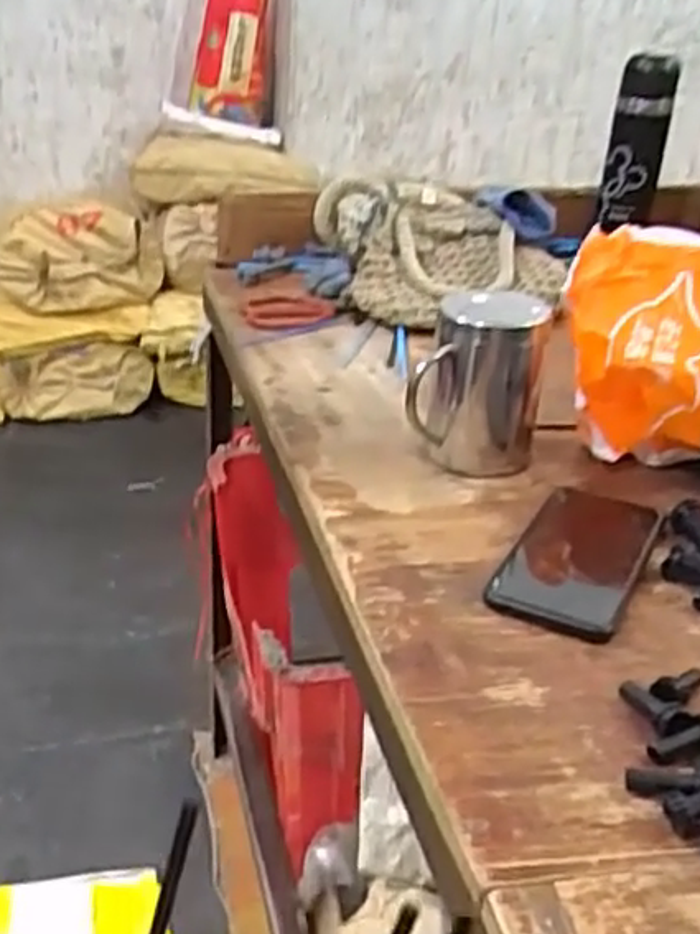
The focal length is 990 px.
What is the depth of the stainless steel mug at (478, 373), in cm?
73.2
